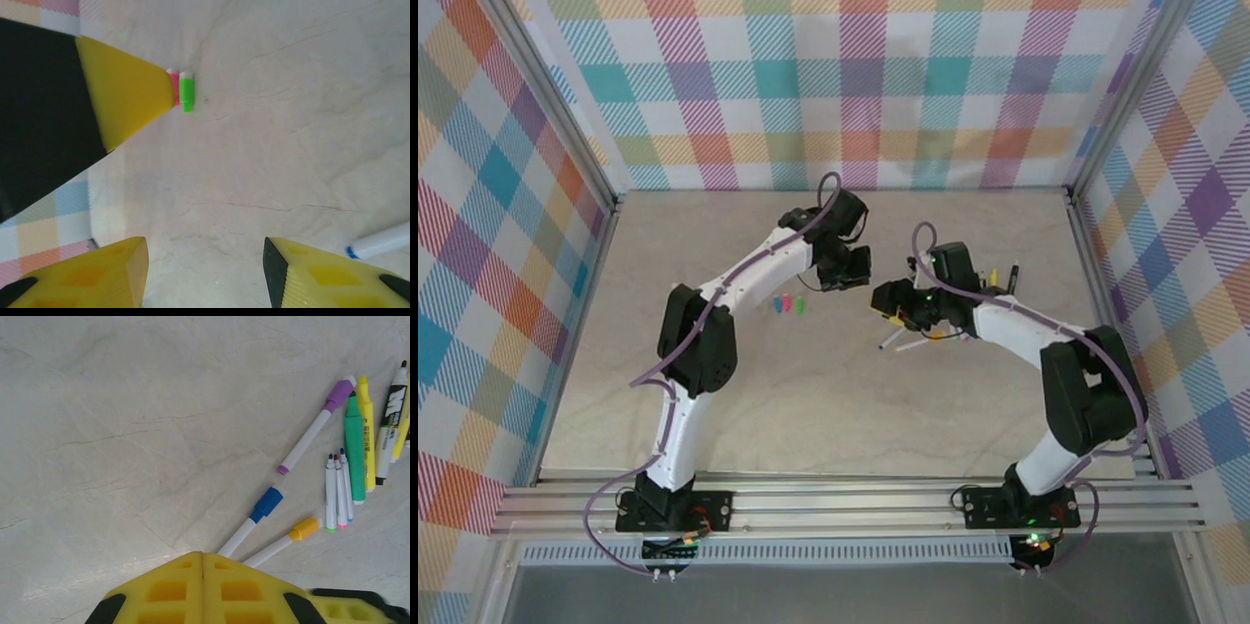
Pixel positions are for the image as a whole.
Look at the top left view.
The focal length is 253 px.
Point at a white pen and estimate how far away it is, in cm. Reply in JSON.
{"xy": [385, 240], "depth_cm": 13.3}
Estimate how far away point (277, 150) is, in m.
0.190
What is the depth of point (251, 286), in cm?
22.5
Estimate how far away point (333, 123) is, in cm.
15.6
